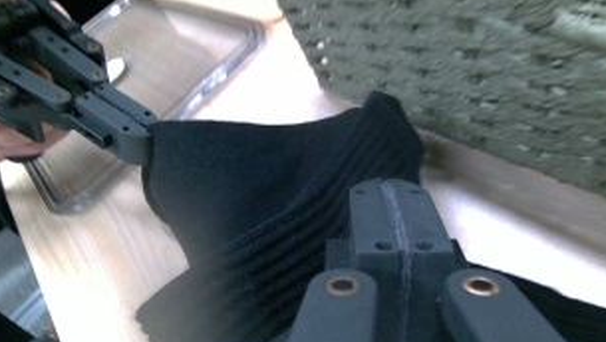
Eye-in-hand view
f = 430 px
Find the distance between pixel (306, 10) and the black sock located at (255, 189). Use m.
about 0.096 m
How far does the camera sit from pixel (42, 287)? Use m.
about 0.271 m
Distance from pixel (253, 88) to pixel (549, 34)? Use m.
about 0.215 m
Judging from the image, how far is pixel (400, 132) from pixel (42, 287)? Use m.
about 0.234 m
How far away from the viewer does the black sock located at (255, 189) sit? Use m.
about 0.184 m
